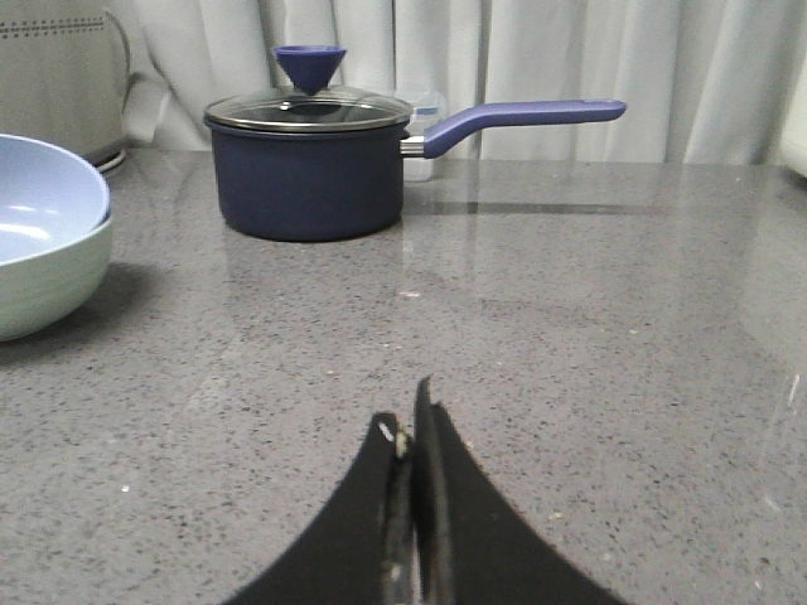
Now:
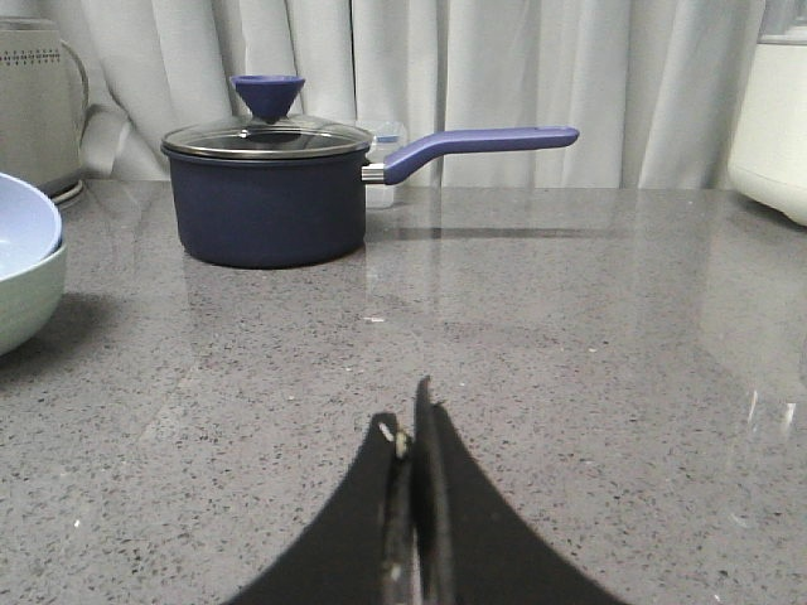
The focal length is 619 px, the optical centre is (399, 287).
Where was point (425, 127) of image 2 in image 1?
[465, 99]
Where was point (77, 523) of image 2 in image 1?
[125, 489]
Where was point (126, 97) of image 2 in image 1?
[167, 67]
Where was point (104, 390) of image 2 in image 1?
[149, 359]
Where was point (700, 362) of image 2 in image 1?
[746, 346]
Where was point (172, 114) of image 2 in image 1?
[212, 83]
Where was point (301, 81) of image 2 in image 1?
[343, 52]
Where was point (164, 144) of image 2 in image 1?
[206, 115]
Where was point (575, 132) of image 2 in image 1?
[622, 106]
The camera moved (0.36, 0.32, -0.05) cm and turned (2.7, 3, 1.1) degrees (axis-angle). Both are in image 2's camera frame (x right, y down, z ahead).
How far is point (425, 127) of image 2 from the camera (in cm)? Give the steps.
Match in image 1: (465, 99)
Lens distortion: small
Without the rotation = (465, 99) rotated by (-2.7, -3, -1.1) degrees = (428, 130)
Parallax in x = 428 - 425 = 3 px, too small to triangulate
Estimated depth ≈ 72.3 cm
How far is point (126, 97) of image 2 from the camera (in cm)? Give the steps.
Match in image 1: (167, 67)
Lens distortion: small
Without the rotation = (167, 67) rotated by (-2.7, -3, -1.1) degrees = (129, 100)
Parallax in x = 129 - 126 = 3 px, too small to triangulate
Estimated depth ≈ 72.4 cm
